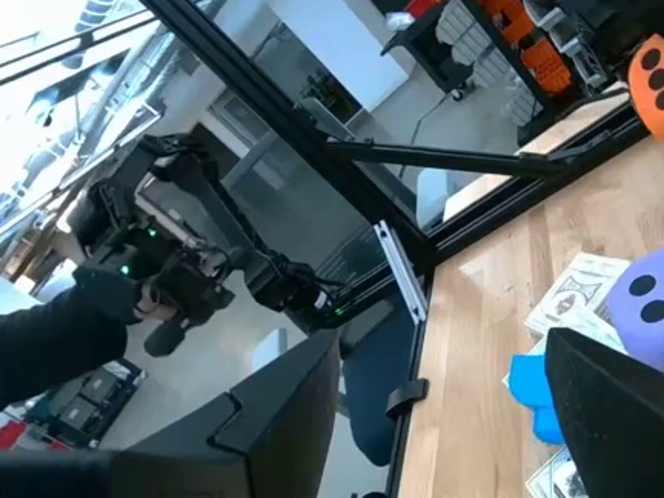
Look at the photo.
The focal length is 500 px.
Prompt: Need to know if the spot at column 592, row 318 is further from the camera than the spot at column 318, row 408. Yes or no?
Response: yes

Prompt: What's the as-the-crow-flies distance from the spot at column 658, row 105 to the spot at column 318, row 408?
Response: approx. 38.5 centimeters

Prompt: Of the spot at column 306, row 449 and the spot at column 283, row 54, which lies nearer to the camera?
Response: the spot at column 306, row 449

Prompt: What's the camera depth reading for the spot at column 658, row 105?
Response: approx. 34.8 centimeters

